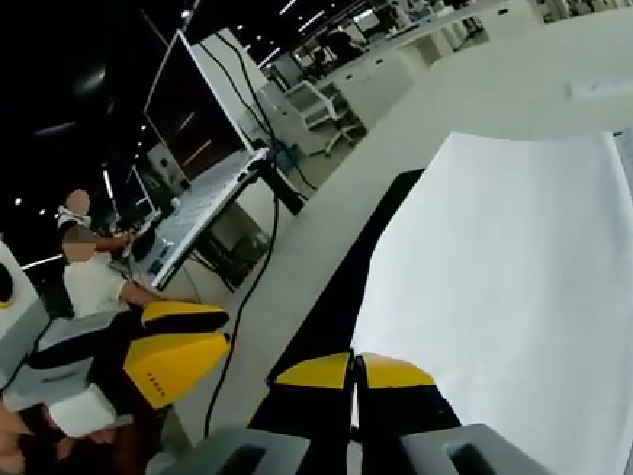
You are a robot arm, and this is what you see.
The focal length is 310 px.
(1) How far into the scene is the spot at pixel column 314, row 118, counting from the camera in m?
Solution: The camera sees the spot at pixel column 314, row 118 at a depth of 3.13 m.
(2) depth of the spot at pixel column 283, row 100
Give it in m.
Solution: In this image, the depth of the spot at pixel column 283, row 100 is roughly 3.26 m.
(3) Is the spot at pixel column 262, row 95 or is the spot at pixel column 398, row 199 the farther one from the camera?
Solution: Measured from the camera, the farther of the spot at pixel column 262, row 95 and the spot at pixel column 398, row 199 is the spot at pixel column 262, row 95.
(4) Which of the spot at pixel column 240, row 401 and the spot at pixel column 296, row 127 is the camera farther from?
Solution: Of the two, the spot at pixel column 240, row 401 and the spot at pixel column 296, row 127, the farther is the spot at pixel column 296, row 127.
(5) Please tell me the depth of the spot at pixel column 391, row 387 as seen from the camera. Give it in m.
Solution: Looking through the camera, the spot at pixel column 391, row 387 is about 0.08 m away.
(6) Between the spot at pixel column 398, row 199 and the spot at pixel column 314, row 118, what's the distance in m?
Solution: The distance from the spot at pixel column 398, row 199 to the spot at pixel column 314, row 118 is 3.03 m.
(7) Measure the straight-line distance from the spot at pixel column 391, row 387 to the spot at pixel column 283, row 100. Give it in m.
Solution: The real-world distance between the spot at pixel column 391, row 387 and the spot at pixel column 283, row 100 is approximately 3.58 m.
